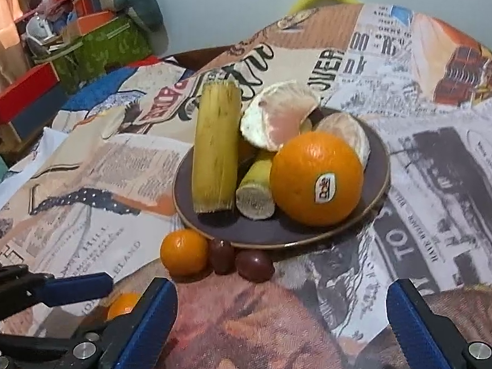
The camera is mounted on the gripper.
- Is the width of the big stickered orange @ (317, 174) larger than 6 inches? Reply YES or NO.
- NO.
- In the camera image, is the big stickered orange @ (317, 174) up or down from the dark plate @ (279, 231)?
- Up.
